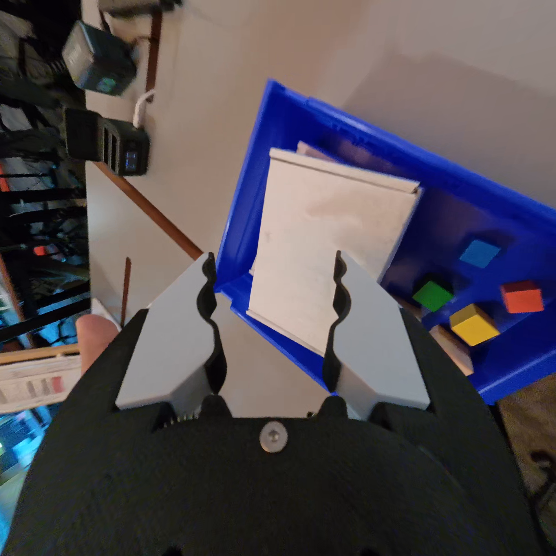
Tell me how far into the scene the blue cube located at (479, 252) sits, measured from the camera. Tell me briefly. Its depth is about 0.20 metres.
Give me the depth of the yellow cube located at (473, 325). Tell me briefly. Depth: 0.22 metres.
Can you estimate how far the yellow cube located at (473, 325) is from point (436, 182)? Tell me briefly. I'd say 0.14 metres.
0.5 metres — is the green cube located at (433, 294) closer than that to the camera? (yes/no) Yes.
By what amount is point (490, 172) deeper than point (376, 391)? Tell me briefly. Estimated 0.13 metres.
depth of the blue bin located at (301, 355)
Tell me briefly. I'd say 0.26 metres.
